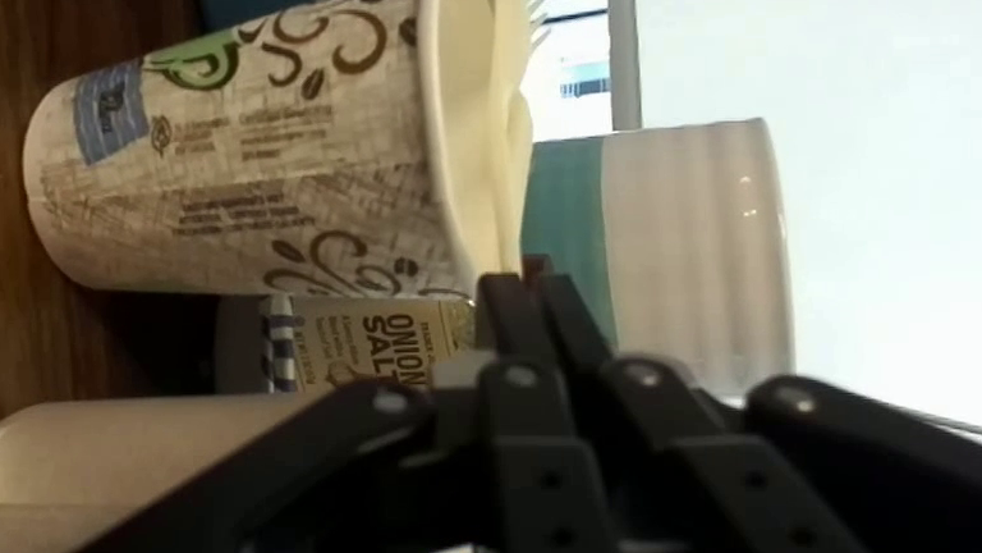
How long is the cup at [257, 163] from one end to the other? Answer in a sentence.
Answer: At full length, the cup at [257, 163] measures close to 12.3 centimeters.
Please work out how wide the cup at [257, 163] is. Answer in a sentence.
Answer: The real-world width of the cup at [257, 163] is close to 7.2 centimeters.
